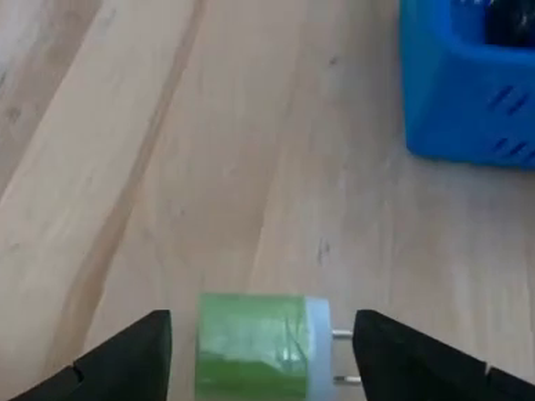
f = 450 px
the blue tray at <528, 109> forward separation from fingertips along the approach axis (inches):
2
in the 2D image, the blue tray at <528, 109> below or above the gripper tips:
above
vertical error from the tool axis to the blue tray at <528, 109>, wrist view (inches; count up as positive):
2
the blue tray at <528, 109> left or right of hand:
right
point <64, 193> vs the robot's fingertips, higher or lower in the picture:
higher
